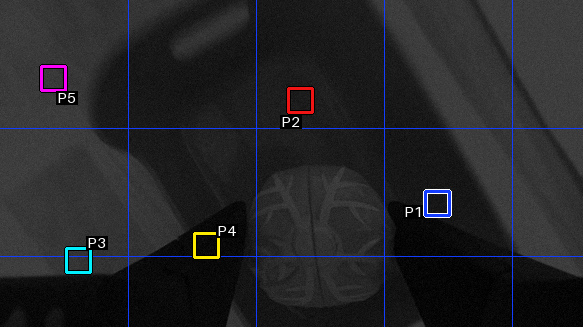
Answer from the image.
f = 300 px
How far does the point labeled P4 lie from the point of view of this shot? The point labeled P4 sits about 7.2 cm away.
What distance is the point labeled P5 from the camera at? It's about 14.8 cm away.
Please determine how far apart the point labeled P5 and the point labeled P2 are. roughly 12.6 cm
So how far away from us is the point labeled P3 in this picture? It's 14.9 cm away.
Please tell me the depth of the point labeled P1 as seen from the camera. It's about 14.3 cm away.
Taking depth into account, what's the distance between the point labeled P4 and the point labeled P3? Just about 12.1 cm.
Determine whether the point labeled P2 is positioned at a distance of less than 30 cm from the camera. yes
